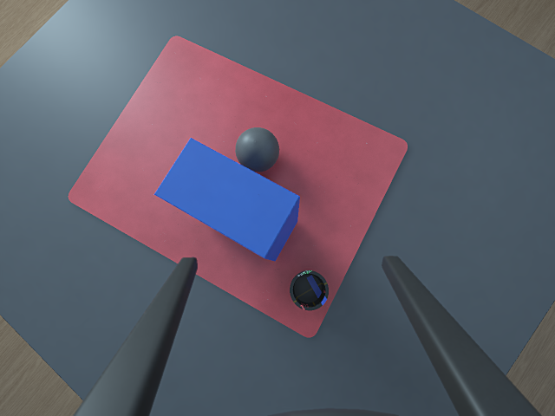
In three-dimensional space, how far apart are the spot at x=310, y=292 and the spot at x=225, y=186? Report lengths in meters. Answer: 0.195
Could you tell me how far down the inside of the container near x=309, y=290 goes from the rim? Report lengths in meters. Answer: 0.031
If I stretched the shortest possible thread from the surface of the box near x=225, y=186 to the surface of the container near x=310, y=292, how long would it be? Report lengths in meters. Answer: 0.030
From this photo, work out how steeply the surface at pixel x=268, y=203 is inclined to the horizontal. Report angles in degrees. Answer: 0
